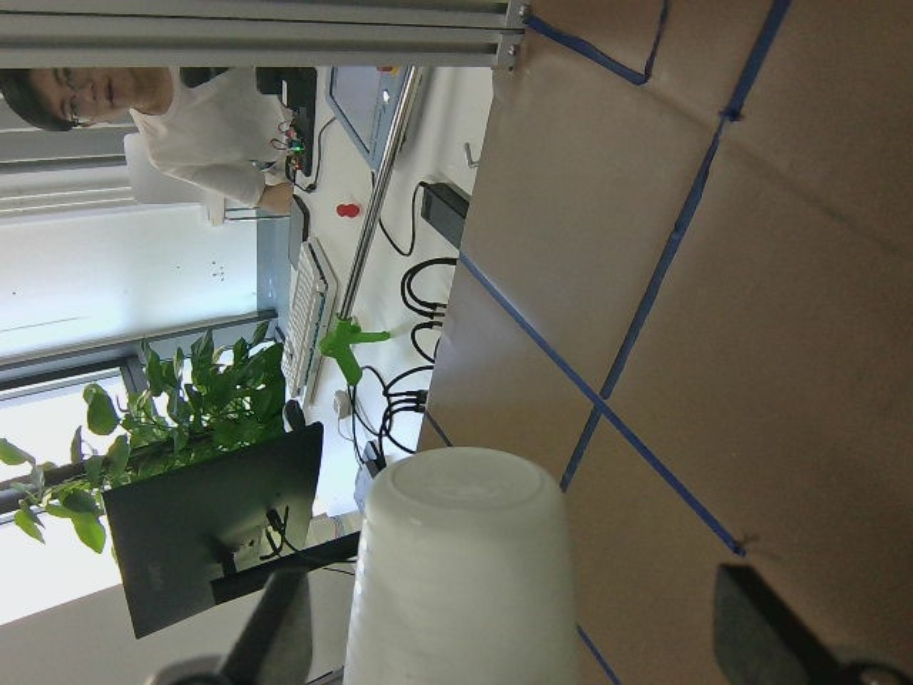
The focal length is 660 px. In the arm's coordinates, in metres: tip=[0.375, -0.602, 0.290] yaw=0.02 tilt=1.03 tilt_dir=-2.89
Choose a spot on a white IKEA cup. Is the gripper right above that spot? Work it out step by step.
White IKEA cup: at (464, 600)
Spot straight below the gripper: right of the image
Error right in the image ≈ -0.012 m
Error up in the image ≈ -0.012 m
Image right, in the arm's axes = (cos(yaw), sin(yaw)) = (cos(0.02), sin(0.02)) = (1.000, 0.020)
Image up, in the arm's axes = (-sin(yaw), cos(yaw)) = (-0.020, 1.000)
Move = error right · image right + error up · image up = -0.012 · (1.000, 0.020) + (-0.012) · (-0.020, 1.000) = (-0.012, -0.012) m
New position = tip + move = (0.375, -0.602) + (-0.012, -0.012) = (0.363, -0.614) m
Length of the move = √((-0.012)² + (-0.012)²) = 0.017 m
Lined up (within 0.02 m)? 0.017 < 0.02, so yes
